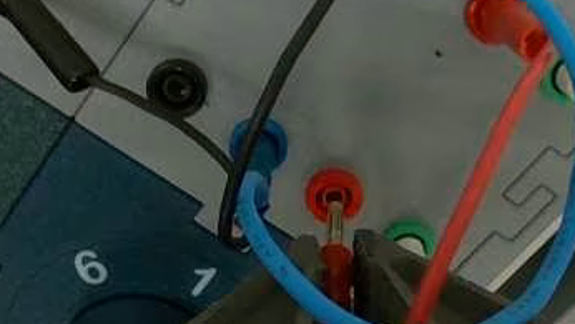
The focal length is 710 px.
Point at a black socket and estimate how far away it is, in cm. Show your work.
Pixel: (175, 85)
Edges: (151, 71), (205, 98)
Apparent size = sqrt((205 - 151)**2 + (98 - 71)**2) = 60 px
Actual size ~ 1.3 cm
Distance from the camera = focal length * actual size / apparent size = 710 * 1.3 / 60 = 15.4 cm
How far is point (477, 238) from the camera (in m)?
0.18
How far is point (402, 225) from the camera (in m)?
0.18
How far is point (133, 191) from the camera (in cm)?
17.3
